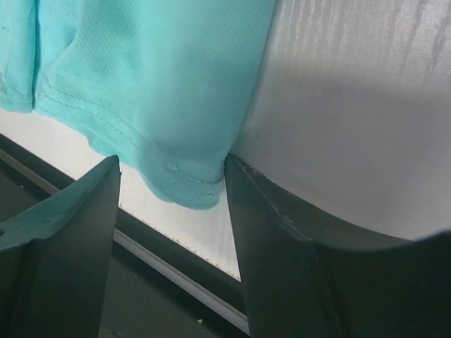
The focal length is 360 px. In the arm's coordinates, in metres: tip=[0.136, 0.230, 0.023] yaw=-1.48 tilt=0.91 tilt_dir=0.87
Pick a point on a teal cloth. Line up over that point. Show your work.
Teal cloth: pixel (117, 9)
Where the gripper would land: (173, 163)
Gap right in the picture ≈ -0.035 m
Gap up in the picture ≈ 0.061 m
Picture right, in the arm's axes = (cos(yaw), sin(yaw)) = (cos(-1.48), sin(-1.48)) = (0.091, -0.996)
Picture up, in the arm's axes = (-sin(yaw), cos(yaw)) = (0.996, 0.091)
Move = gap right × picture right + gap up × picture up = -0.035 × (0.091, -0.996) + 0.061 × (0.996, 0.091) = (0.058, 0.040) m
New position = tip + move = (0.136, 0.230) + (0.058, 0.040) = (0.194, 0.270) m
Distance to move = √(0.058² + 0.040²) = 0.070 m
Already lined up (within 0.02 m)? 0.070 ≥ 0.02, so no
